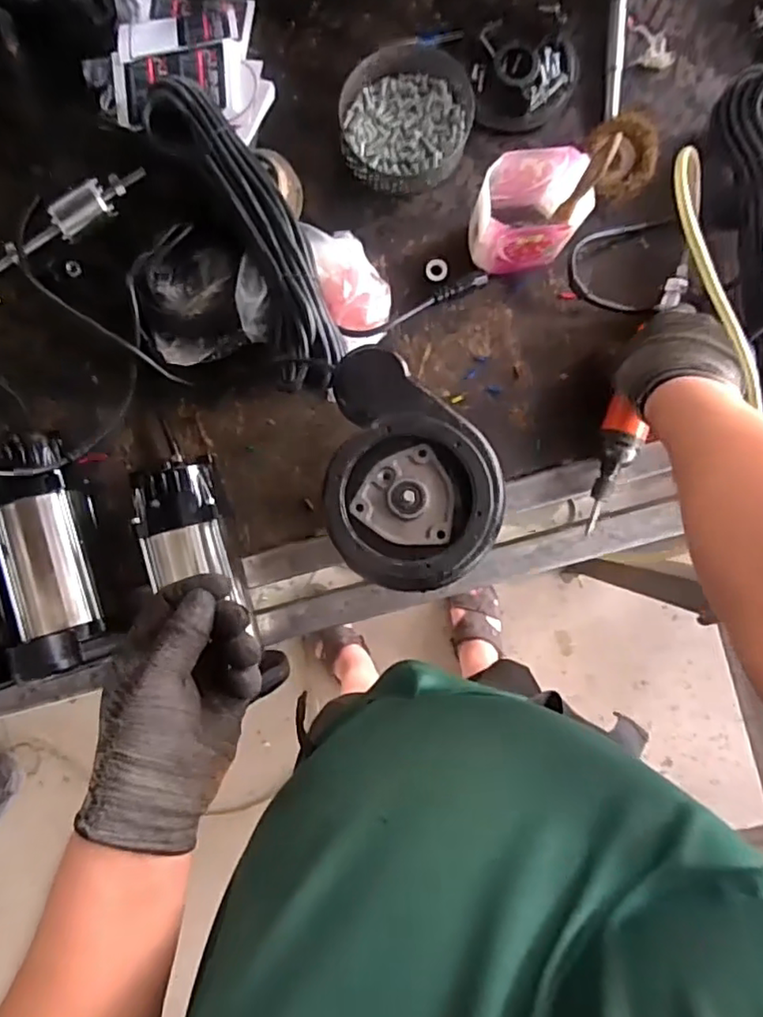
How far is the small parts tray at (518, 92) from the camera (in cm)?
62.6
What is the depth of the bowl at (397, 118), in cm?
63.2
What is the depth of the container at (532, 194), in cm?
58.7
